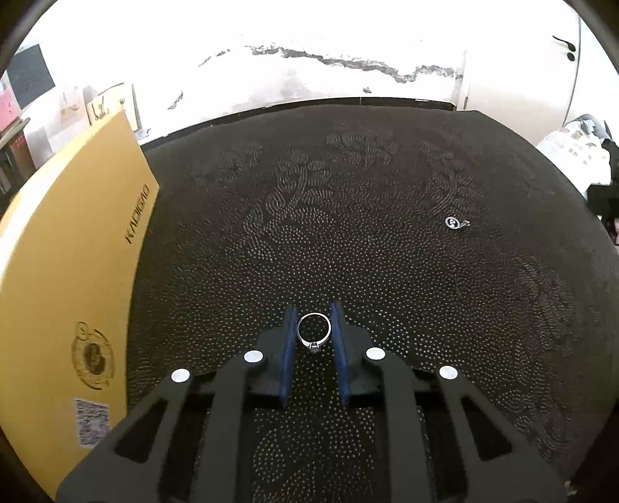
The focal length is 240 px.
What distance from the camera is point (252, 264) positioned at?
16.1cm

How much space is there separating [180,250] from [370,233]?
0.151 metres

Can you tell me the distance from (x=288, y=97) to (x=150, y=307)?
1.484 m

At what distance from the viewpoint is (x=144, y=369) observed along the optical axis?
0.114 metres

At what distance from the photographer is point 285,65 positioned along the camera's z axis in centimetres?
107.3

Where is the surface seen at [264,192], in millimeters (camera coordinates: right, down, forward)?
(-42, -52, 208)

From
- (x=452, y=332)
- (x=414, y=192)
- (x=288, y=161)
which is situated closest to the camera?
(x=452, y=332)

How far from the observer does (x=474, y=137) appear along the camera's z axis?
0.927 ft

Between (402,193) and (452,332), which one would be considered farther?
(402,193)

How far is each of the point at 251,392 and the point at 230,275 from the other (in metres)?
0.105

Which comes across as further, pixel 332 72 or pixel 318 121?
pixel 332 72

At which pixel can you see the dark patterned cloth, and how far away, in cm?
(348, 231), 17.4 cm

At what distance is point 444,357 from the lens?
0.113m

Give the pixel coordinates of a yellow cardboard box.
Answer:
(77, 271)

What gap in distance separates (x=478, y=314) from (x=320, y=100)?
5.058 ft

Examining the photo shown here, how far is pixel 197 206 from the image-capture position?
205mm

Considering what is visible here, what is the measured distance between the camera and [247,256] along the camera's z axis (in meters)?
0.166

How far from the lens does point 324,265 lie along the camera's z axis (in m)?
0.158

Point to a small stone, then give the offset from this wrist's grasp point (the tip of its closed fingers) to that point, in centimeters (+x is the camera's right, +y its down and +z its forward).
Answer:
(313, 333), offset (0.2, 1.3, 0.0)

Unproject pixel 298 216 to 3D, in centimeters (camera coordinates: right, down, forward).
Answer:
(-0.9, -2.7, 18.7)
